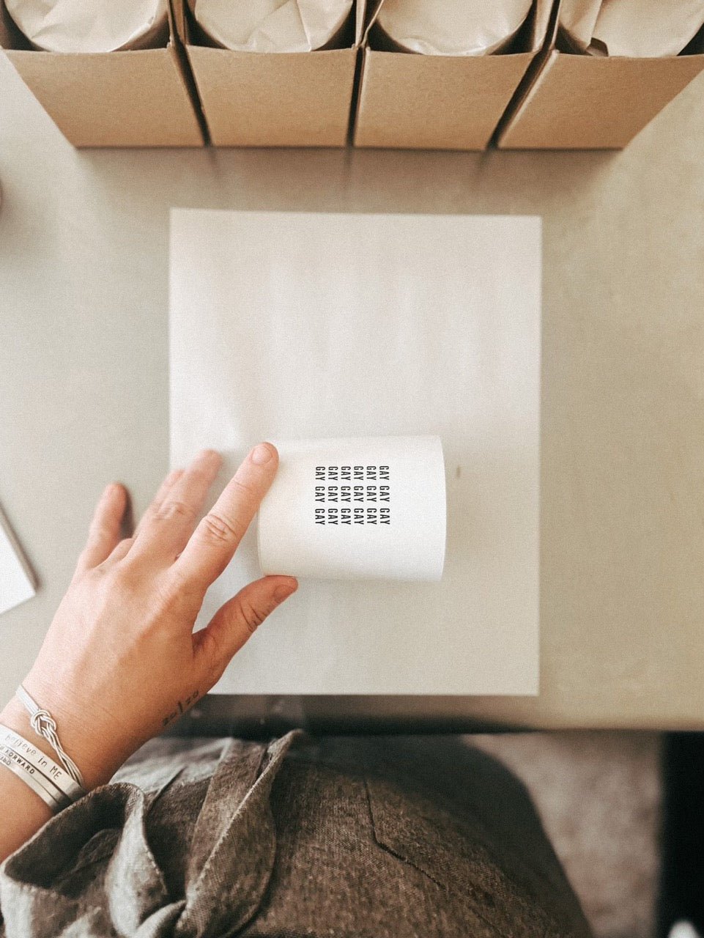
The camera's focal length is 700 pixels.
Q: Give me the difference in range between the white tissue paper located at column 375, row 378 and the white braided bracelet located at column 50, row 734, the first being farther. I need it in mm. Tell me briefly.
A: By about 69 mm.
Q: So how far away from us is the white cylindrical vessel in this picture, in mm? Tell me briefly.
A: 340 mm from the camera.
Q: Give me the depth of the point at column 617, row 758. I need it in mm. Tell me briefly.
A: 426 mm, roughly.
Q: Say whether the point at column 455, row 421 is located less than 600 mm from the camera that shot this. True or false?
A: True
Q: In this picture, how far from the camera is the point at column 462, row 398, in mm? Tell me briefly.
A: 416 mm.
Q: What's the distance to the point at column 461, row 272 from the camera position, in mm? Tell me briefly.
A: 415 mm, roughly.
